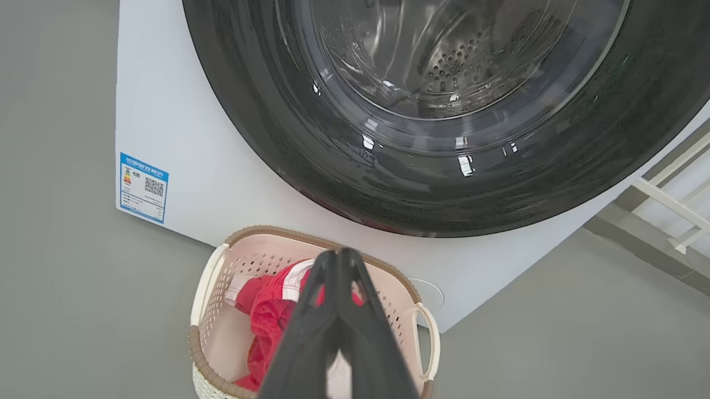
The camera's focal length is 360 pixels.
<question>What's nearer the camera in this picture, the surface at (149, 9) or the surface at (93, 250)?</question>
<answer>surface at (149, 9)</answer>
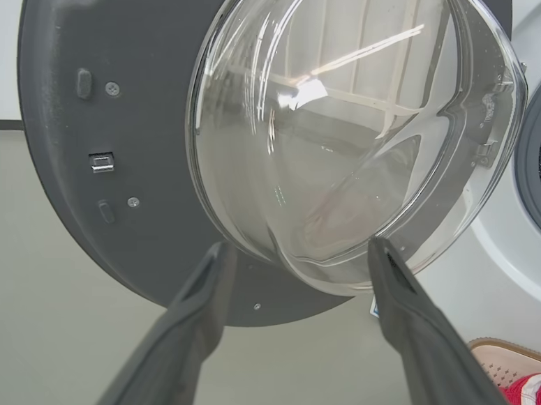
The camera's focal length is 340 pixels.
<question>What's nearer the camera in this picture, the surface at (524, 147) or the surface at (97, 64)?</question>
<answer>surface at (97, 64)</answer>
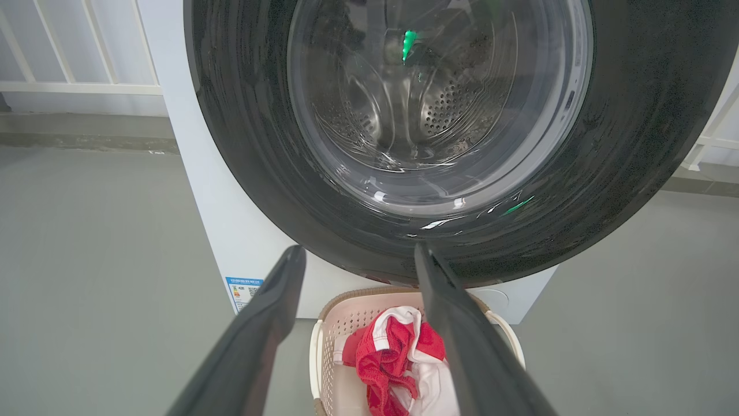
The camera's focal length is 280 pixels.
<question>What's nearer the camera in this picture, the surface at (93, 290) or the surface at (399, 43)?</question>
<answer>surface at (399, 43)</answer>
